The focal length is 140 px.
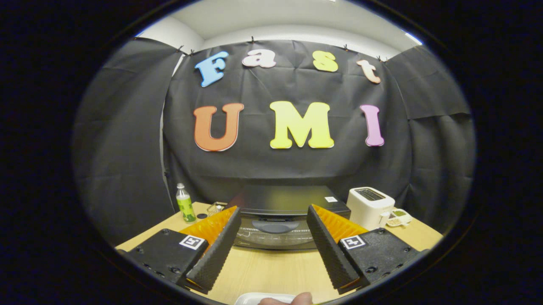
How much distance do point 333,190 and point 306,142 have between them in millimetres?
341

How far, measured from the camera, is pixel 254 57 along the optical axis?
72.0 centimetres

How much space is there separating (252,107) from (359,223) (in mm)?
821

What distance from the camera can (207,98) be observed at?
726 millimetres

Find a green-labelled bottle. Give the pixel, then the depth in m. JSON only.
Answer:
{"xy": [185, 204], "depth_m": 0.437}

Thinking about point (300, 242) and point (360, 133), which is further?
point (360, 133)

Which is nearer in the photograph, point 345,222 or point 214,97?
point 345,222

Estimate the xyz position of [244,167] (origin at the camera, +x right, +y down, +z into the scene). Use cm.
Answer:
(-16.1, 5.6, 70.9)

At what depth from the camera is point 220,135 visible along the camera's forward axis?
720 mm

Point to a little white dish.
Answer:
[398, 218]

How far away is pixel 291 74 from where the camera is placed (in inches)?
28.96

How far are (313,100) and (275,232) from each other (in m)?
0.790

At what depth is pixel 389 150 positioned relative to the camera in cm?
69.6

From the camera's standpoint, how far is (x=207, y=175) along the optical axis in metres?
0.707

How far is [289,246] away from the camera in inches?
12.76

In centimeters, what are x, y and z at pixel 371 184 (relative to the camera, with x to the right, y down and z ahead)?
(61.3, 19.5, 71.4)

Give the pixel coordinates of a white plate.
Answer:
(254, 298)

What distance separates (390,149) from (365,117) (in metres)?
0.314

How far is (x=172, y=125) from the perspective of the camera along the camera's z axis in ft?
2.227

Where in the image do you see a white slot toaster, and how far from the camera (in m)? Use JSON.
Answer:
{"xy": [369, 206], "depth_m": 0.337}

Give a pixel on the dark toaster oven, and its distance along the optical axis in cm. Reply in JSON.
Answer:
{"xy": [288, 212], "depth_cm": 31.1}

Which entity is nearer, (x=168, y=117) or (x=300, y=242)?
(x=300, y=242)
